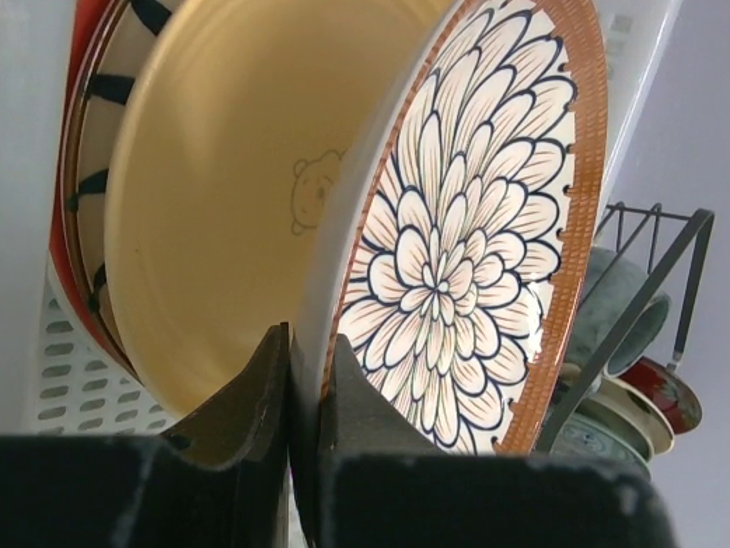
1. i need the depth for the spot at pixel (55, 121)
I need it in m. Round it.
The depth is 0.09 m.
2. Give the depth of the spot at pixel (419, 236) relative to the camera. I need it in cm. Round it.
Looks like 18 cm.
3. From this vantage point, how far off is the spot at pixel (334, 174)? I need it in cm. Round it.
The depth is 22 cm.
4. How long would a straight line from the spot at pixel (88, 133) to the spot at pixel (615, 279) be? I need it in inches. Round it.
They're about 15 in apart.
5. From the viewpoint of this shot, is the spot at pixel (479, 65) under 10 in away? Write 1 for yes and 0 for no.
1
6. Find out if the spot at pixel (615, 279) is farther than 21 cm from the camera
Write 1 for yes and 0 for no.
1
